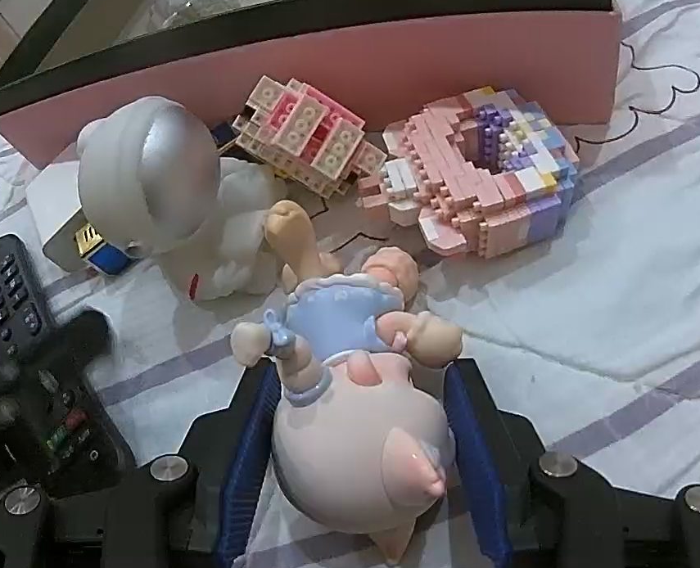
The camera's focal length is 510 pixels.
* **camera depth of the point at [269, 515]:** 0.125 m
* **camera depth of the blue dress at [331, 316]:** 0.118 m
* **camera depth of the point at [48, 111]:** 0.191 m
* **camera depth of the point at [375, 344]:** 0.114 m
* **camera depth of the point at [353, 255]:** 0.156 m
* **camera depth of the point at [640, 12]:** 0.166 m
